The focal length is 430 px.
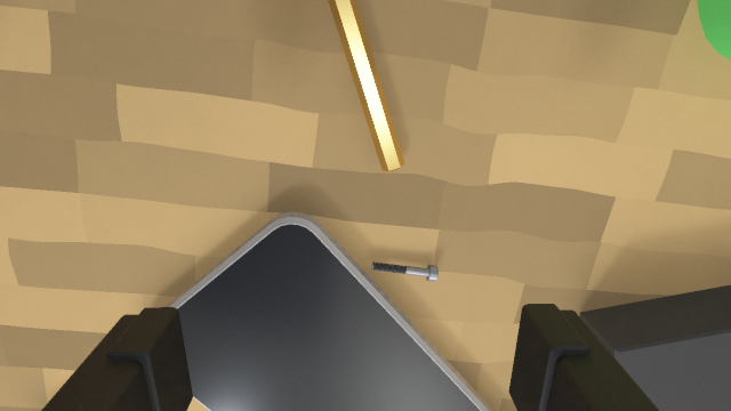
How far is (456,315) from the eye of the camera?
0.156 metres

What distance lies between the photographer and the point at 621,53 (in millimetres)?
130

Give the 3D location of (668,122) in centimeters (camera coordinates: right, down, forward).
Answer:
(9.8, -2.7, 13.7)

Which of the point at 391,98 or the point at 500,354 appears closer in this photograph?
the point at 391,98

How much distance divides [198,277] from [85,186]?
45 millimetres

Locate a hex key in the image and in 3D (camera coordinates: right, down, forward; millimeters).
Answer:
[367, 82], at (0, -35, 123)

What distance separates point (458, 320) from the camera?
157 mm

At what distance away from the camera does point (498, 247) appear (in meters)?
0.148

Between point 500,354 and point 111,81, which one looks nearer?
point 111,81

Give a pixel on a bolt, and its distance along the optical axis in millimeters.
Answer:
(409, 270), 145 millimeters

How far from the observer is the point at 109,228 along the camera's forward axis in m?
0.139

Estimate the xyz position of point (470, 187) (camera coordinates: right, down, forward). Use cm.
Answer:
(3.5, -0.6, 14.1)

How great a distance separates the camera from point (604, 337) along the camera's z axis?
0.469 ft

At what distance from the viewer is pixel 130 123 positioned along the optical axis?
0.129 metres

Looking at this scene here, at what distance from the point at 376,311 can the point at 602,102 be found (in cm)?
9.9

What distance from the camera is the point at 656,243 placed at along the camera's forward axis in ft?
0.495

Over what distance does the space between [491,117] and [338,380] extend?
105 millimetres

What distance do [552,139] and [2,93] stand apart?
16.7 cm
